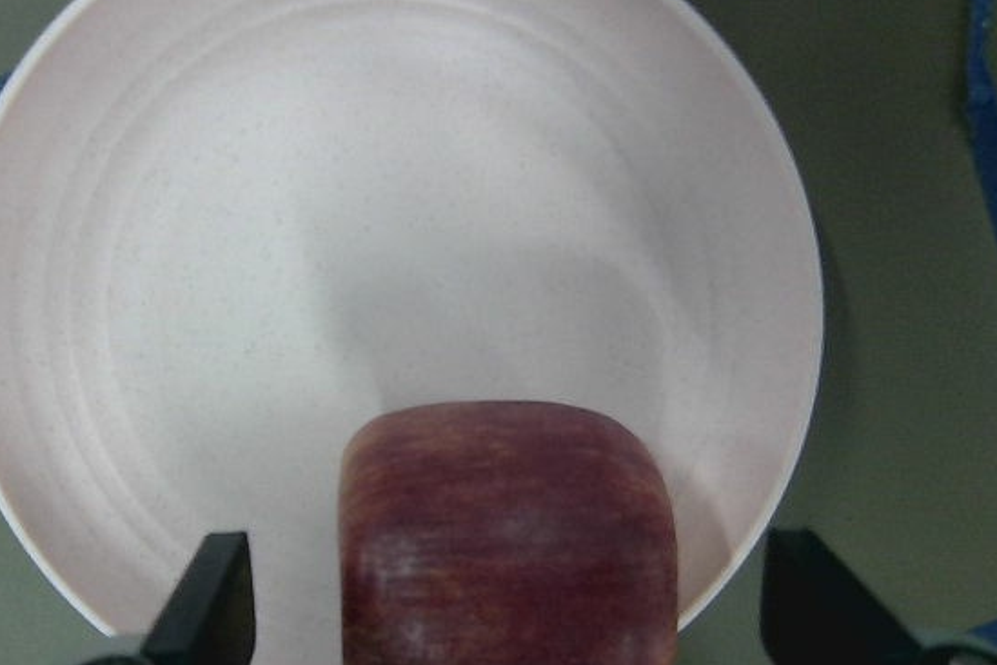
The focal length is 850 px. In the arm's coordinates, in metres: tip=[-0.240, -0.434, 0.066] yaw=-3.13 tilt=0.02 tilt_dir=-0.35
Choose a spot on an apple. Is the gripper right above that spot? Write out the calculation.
Apple: pixel (509, 538)
Where the gripper would land: (506, 551)
Offset right in the image ≈ 0.000 m
Offset up in the image ≈ 0.006 m
Image right, in the arm's axes = (cos(yaw), sin(yaw)) = (cos(-3.13), sin(-3.13)) = (-1.000, -0.012)
Image up, in the arm's axes = (-sin(yaw), cos(yaw)) = (0.012, -1.000)
Move = offset right × image right + offset up × image up = 0.000 × (-1.000, -0.012) + 0.006 × (0.012, -1.000) = (0.000, -0.006) m
Target = tip + move = (-0.240, -0.434) + (0.000, -0.006) = (-0.240, -0.440) m
Distance to move = √(0.000² + (-0.006)²) = 0.006 m
Lined up (within 0.02 m)? 0.006 < 0.02, so yes
